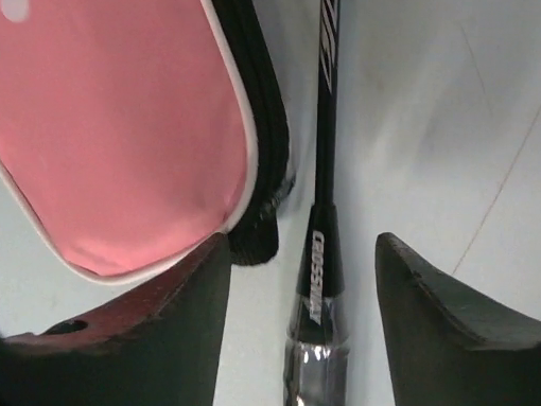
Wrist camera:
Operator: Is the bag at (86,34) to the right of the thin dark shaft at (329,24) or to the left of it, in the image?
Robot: Left
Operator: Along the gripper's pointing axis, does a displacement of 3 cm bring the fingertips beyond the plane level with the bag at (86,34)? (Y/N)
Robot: N
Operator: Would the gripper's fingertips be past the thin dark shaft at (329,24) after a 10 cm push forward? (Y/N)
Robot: Y
